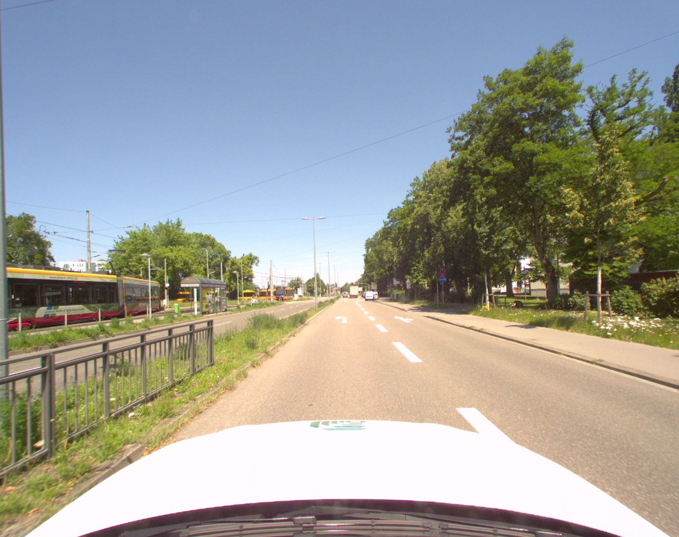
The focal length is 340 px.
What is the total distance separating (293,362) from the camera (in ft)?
24.5

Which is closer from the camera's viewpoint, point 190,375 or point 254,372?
point 190,375

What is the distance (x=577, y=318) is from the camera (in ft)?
38.6

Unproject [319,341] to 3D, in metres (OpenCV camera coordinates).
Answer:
(-0.66, 2.32, 10.90)

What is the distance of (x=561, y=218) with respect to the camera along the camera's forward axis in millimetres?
12156

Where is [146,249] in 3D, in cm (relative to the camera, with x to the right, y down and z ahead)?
(-4365, -415, 7713)

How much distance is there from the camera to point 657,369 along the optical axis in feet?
20.3

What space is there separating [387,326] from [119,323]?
12784 millimetres

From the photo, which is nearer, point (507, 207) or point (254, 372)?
point (254, 372)

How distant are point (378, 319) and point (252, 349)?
12.3m

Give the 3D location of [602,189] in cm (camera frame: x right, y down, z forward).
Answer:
(841, -245, 1134)

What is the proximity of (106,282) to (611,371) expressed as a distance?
2859cm

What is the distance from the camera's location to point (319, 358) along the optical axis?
314 inches

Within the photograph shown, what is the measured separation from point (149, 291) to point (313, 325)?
10.6 meters

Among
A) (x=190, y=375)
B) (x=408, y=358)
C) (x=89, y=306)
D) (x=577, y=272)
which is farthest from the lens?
(x=89, y=306)

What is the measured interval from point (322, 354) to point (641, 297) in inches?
576

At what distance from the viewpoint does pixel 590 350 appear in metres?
8.10

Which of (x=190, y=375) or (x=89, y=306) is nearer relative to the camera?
(x=190, y=375)

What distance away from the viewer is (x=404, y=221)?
47.2m

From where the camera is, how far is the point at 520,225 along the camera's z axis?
1089 inches

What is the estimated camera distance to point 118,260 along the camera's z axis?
78.1 metres

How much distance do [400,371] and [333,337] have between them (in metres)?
5.50

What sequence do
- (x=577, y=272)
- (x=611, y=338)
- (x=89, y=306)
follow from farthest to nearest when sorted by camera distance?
(x=89, y=306) > (x=577, y=272) > (x=611, y=338)
